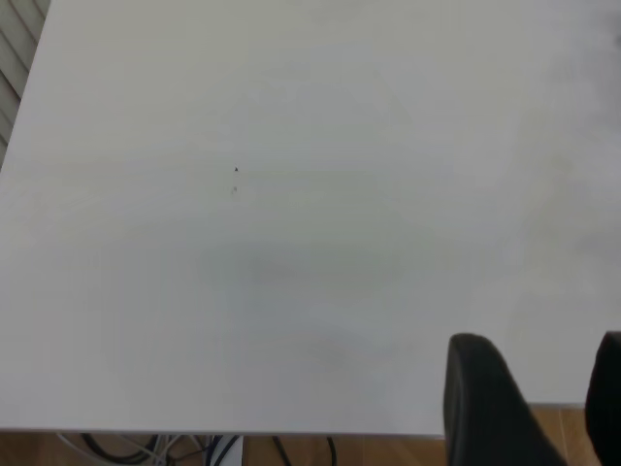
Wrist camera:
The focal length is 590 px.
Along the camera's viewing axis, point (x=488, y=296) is 0.495m out.
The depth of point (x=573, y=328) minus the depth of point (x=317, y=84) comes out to -0.120m.
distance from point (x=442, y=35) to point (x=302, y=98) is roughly 0.168m
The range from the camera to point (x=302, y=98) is 0.594m.
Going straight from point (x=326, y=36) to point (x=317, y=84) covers 0.066m.
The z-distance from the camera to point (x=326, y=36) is 0.631m.
